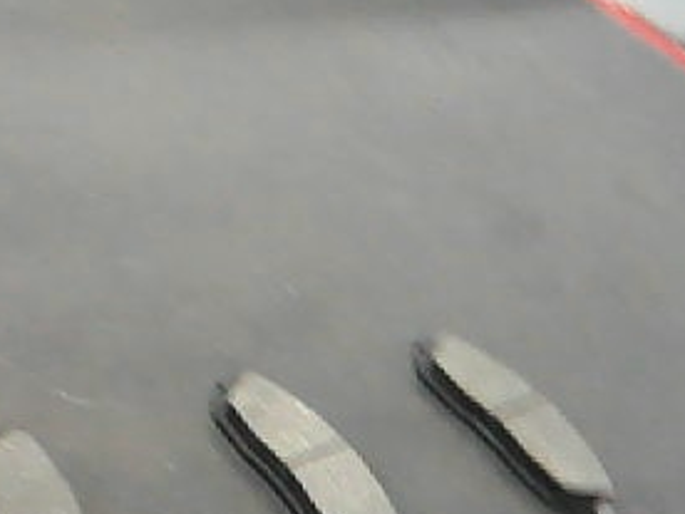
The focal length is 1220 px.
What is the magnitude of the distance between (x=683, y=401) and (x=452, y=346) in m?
0.121

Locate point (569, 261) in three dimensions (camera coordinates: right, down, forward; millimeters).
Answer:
(120, 3, 692)

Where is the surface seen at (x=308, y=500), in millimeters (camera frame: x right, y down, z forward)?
(-12, 93, 468)

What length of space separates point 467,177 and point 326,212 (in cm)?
11.3

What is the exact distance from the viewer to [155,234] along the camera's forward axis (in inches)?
23.39

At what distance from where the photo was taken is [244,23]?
0.822 meters

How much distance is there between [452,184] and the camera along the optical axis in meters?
0.723

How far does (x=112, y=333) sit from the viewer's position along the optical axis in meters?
0.525

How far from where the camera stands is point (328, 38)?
2.759 feet

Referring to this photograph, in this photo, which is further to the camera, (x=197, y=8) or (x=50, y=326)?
(x=197, y=8)

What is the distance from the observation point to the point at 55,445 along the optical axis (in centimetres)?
46.2

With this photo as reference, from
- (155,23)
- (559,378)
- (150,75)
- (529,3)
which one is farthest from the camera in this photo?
(529,3)

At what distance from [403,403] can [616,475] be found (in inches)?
3.79

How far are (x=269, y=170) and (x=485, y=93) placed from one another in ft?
0.705

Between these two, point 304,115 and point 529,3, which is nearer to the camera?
point 304,115

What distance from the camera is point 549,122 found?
2.708 ft

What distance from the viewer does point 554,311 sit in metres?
0.648

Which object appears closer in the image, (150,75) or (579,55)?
(150,75)

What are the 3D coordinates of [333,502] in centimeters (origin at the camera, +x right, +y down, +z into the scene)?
(-0.3, 9.4, 46.8)

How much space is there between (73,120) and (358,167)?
164 millimetres

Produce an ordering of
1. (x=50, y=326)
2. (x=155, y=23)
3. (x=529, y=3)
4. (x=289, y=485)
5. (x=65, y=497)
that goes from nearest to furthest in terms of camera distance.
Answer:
(x=65, y=497), (x=289, y=485), (x=50, y=326), (x=155, y=23), (x=529, y=3)

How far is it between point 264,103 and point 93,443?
32.1 centimetres

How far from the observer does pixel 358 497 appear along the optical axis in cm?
47.5
